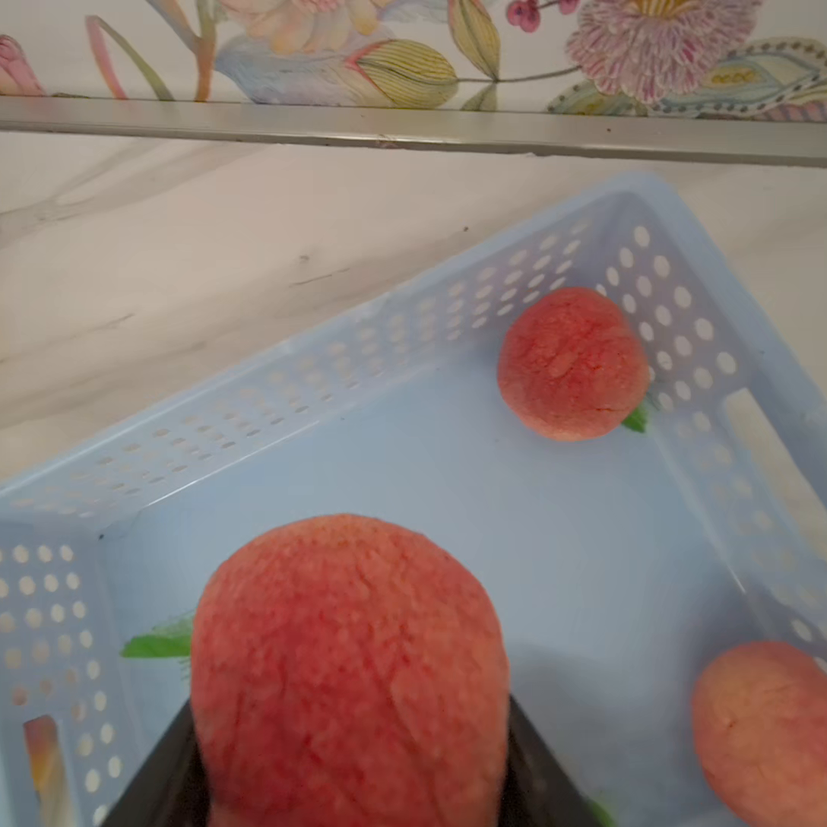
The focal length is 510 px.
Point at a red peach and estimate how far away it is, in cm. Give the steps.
Position in the image: (349, 689)
Edge pixels: (194, 713), (507, 713)
Size in the image = 507 - 194 = 313 px
Physical size ≈ 4.7 cm
Distance from the camera = focal length · physical size / size in the image = 510 · 4.7 / 313 = 7.7 cm
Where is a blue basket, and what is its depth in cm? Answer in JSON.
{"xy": [714, 533], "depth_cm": 24.1}
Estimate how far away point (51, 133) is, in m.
0.379
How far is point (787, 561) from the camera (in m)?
0.207
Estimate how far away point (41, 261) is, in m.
0.352
